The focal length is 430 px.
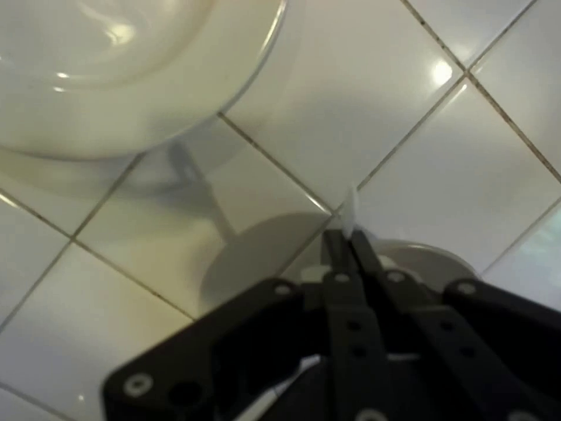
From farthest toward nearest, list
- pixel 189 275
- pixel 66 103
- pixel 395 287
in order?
pixel 189 275 > pixel 66 103 > pixel 395 287

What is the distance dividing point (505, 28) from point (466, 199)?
103 mm

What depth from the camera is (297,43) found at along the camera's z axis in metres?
0.235

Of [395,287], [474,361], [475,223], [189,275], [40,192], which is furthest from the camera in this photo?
[475,223]

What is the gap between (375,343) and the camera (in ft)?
0.303

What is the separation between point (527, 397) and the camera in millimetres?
75

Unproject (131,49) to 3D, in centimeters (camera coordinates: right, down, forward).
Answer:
(-7.6, -8.2, 21.6)

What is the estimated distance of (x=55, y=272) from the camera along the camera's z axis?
0.841ft

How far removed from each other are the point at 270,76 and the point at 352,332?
177mm

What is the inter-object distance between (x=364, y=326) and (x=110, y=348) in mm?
232

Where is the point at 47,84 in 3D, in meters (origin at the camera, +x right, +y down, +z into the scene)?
(-0.117, -0.063, 0.212)

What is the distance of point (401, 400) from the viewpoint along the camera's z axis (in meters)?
0.080

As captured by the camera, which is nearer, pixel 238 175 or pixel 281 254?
pixel 238 175

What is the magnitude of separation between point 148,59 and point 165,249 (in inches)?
4.36

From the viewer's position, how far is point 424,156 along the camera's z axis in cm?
27.0

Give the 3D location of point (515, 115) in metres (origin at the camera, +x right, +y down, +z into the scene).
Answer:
(0.145, -0.059, 0.269)

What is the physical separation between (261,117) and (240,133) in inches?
0.58

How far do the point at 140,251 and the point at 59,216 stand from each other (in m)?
0.050

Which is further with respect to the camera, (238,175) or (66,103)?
(238,175)

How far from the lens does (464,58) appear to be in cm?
25.2

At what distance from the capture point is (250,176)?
25.6 cm

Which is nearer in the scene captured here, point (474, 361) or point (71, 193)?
point (474, 361)

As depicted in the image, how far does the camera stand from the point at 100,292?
26.5 cm
